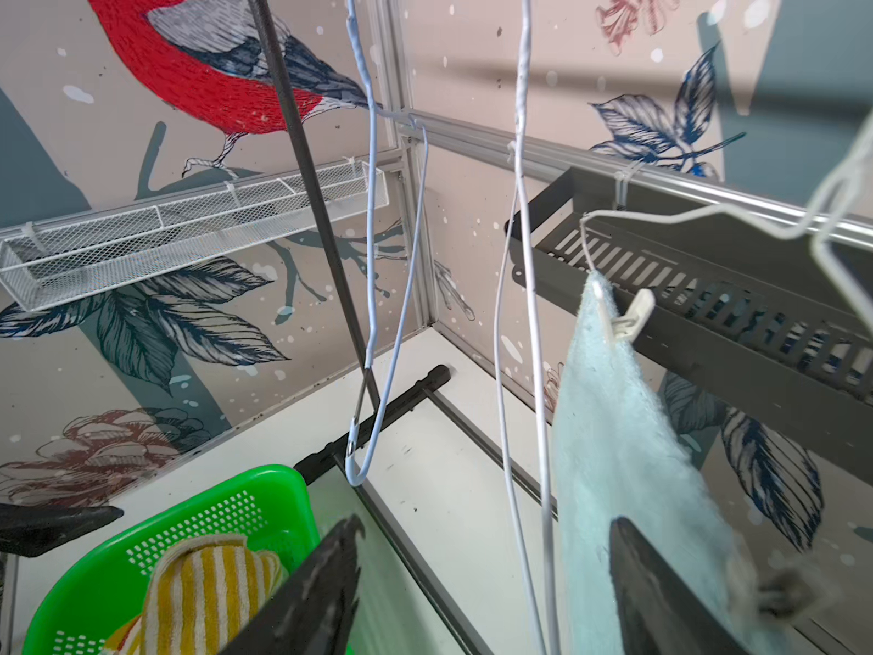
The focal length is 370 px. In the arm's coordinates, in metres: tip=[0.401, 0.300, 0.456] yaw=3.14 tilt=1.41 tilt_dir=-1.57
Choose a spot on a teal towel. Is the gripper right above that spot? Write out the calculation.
Teal towel: pixel (627, 472)
Where the gripper would land: below the image
Gap right in the image ≈ 0.091 m
Gap up in the image ≈ 0.095 m
Image right, in the arm's axes = (cos(yaw), sin(yaw)) = (cos(3.14), sin(3.14)) = (-1.000, 0.002)
Image up, in the arm's axes = (-sin(yaw), cos(yaw)) = (-0.002, -1.000)
Move = gap right · image right + gap up · image up = 0.091 · (-1.000, 0.002) + 0.095 · (-0.002, -1.000) = (-0.091, -0.095) m
New position = tip + move = (0.401, 0.300) + (-0.091, -0.095) = (0.310, 0.205) m
Distance to move = √((-0.091)² + (-0.095)²) = 0.132 m
Lined up (within 0.02 m)? 0.132 ≥ 0.02, so no
